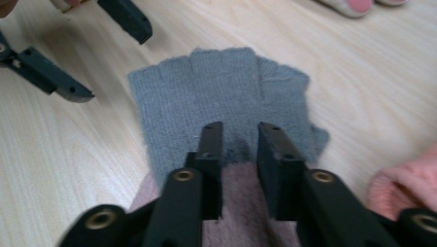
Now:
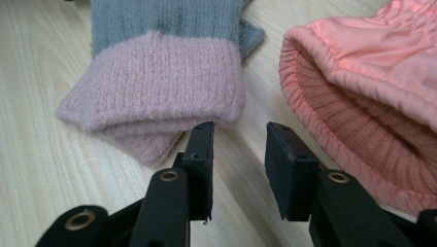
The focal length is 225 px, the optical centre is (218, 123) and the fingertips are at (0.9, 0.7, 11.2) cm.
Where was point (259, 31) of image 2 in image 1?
[324, 133]
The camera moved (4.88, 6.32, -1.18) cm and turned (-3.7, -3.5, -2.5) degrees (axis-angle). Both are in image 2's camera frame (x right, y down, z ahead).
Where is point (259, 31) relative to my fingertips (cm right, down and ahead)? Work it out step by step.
In image 1: (324, 133)
Lens distortion: small
Corrected for the turn = (324, 133) rotated by (3.7, 3.5, 2.5) degrees = (341, 124)
Disparity in y = 124 − 31 = 93 px
Pixels from centre = 124 − 123 = 1 px
Depth = (focal length × move down − pixels from centre × move ahead) / disparity = (225 × 6.32 − 1 × (-1.18)) / 93 = (1422 − (-1.18)) / 93 = 1423.18 / 93 = 15.3 cm
Right of the camera = (x − centre x) × depth / focal length = (259 − 218) × 15.3 / 225 = 2.8 cm
Down from the camera = (y − centre y) × depth / focal length = (31 − 123) × 15.3 / 225 = -6.3 cm
Offset = (right, down, depth) − fingertips = (2.8, -6.3, 15.3) − (0.9, 0.7, 11.2) = (1.9, -7.0, 4.1) cm
Is that point where the fingertips would close? no
